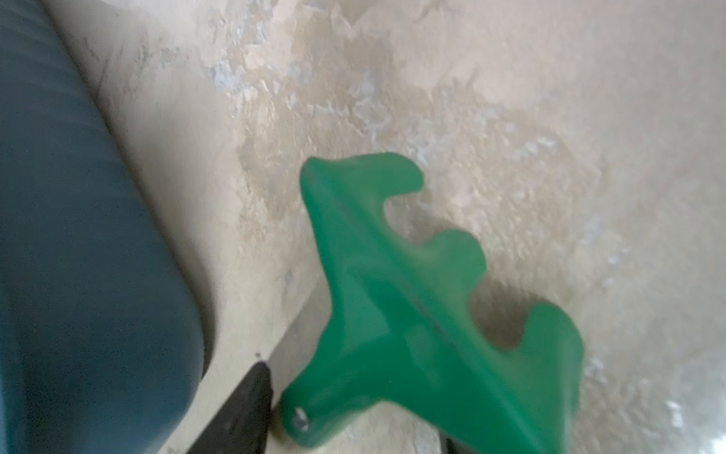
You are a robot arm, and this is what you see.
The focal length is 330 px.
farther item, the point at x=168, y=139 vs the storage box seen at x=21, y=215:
the point at x=168, y=139
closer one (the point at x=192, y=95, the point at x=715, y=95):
the point at x=715, y=95
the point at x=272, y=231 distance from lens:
13.6 cm
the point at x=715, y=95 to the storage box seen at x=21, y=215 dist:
19.8 cm
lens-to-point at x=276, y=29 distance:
13.0 cm
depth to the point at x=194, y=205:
15.6 cm
